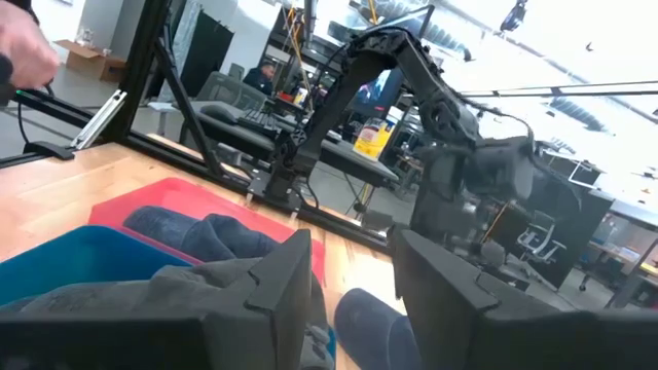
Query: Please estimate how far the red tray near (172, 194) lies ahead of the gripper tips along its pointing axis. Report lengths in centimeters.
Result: Something like 35.1 centimeters.
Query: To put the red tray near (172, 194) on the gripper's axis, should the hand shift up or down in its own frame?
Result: Go down.
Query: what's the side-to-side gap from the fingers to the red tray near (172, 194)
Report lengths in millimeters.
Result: My estimate is 236 millimeters left.
